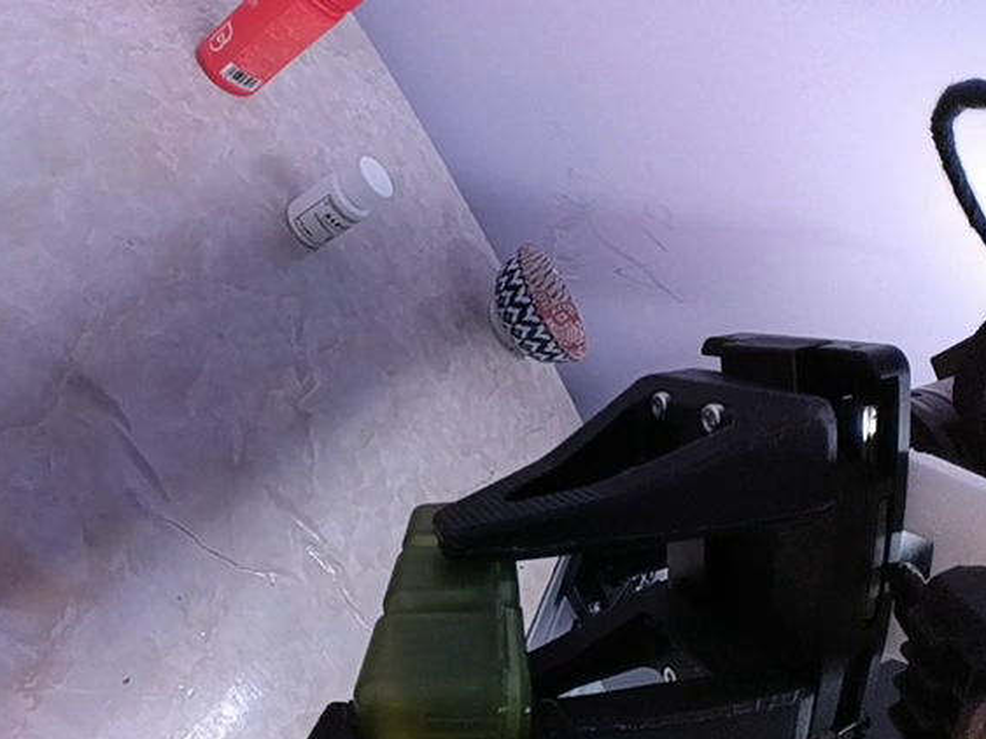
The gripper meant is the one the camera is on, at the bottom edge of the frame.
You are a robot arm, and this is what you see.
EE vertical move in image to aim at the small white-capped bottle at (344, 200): Up
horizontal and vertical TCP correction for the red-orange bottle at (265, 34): Left 10.0 centimeters, up 15.8 centimeters
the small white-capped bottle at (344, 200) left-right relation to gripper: Left
